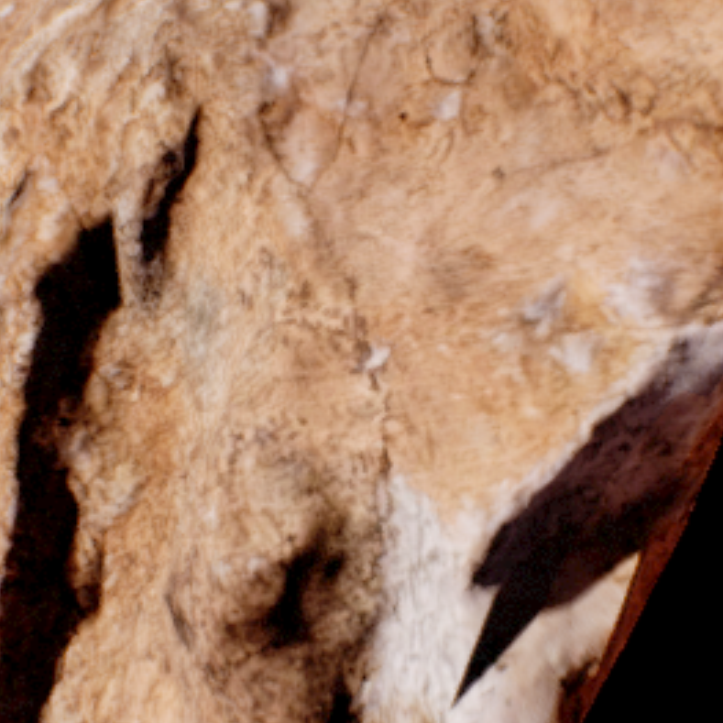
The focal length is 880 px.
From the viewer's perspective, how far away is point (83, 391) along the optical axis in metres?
18.2

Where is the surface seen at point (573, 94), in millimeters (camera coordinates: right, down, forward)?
(3754, -4660, 15810)

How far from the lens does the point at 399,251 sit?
14640 millimetres

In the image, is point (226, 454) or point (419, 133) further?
point (419, 133)

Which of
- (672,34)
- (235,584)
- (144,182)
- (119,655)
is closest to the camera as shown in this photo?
(235,584)

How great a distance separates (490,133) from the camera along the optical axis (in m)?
16.4

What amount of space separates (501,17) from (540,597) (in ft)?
36.7

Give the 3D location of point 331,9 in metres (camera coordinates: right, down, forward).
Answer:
(-0.61, -7.17, 18.61)

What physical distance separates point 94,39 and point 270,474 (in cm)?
1195

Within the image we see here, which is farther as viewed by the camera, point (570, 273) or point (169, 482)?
point (169, 482)

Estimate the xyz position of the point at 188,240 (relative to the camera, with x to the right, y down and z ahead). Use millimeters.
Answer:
(-3473, -2372, 17968)

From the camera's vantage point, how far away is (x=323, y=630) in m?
12.7

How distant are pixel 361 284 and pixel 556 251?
10.1ft

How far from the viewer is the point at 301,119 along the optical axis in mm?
17358

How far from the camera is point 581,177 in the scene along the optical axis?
15.0m

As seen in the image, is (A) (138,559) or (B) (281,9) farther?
(B) (281,9)

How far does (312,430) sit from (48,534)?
738 centimetres

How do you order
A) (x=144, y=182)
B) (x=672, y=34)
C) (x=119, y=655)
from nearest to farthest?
(x=672, y=34) → (x=119, y=655) → (x=144, y=182)

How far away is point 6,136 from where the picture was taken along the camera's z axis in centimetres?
2017

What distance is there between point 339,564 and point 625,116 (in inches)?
349

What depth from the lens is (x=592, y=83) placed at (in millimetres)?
15648

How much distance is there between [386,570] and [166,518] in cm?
587

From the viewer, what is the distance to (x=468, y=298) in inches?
532
